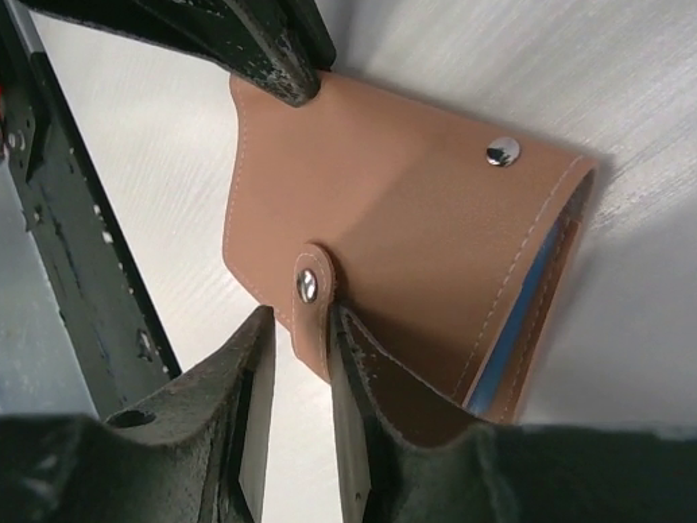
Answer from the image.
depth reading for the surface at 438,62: 12.6 cm
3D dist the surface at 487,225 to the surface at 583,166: 2.4 cm
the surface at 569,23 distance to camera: 10.5 cm
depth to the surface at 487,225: 11.9 cm
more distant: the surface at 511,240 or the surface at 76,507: The surface at 511,240
